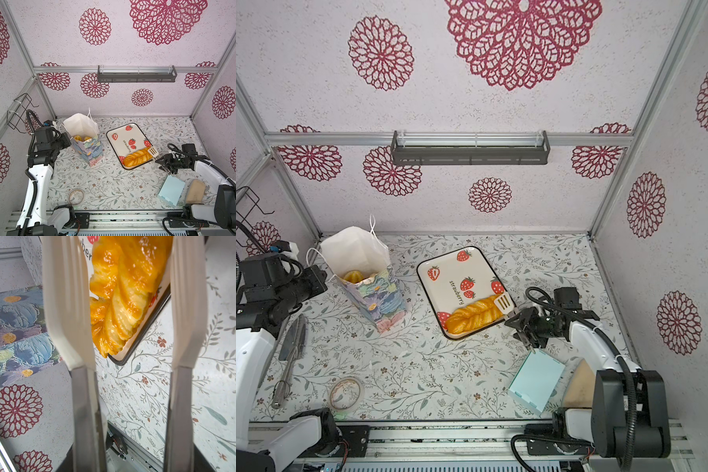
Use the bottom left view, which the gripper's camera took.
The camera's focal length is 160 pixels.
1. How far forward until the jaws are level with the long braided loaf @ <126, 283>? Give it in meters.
0.087
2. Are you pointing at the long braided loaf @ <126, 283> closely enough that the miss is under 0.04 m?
no
